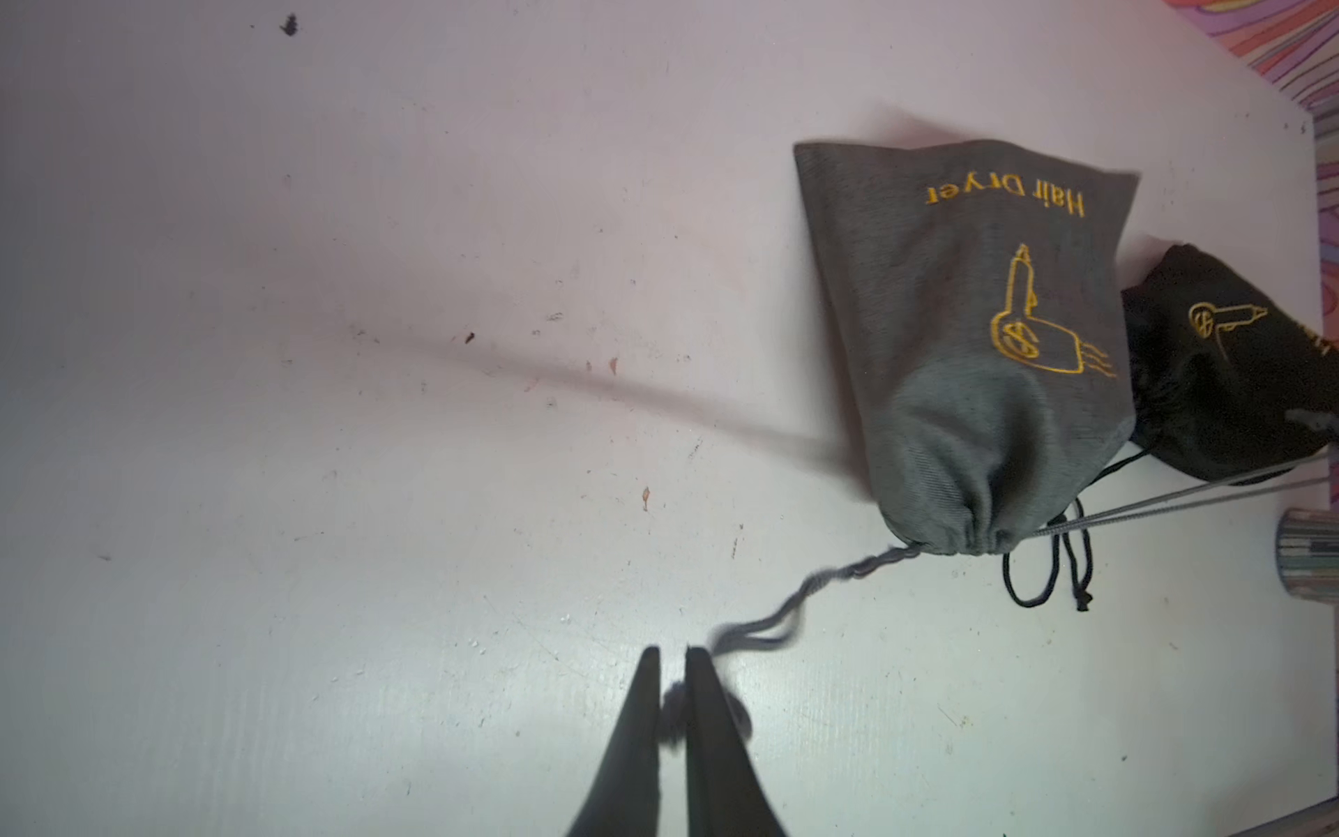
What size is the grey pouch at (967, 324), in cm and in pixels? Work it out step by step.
Actual span ~ 21.8 cm
Edge pixels: (965, 142), (971, 553)
Apparent span = sqrt((971 - 965)**2 + (553 - 142)**2) = 411 px
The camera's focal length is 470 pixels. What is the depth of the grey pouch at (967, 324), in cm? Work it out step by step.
Distance = focal length * actual span / apparent span = 470 * 21.8 / 411 = 24.9 cm
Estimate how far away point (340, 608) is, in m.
0.186
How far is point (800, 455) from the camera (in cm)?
26.5
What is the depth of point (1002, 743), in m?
0.311
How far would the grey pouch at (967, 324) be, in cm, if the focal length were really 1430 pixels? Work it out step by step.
Distance = focal length * actual span / apparent span = 1430 * 21.8 / 411 = 75.8 cm
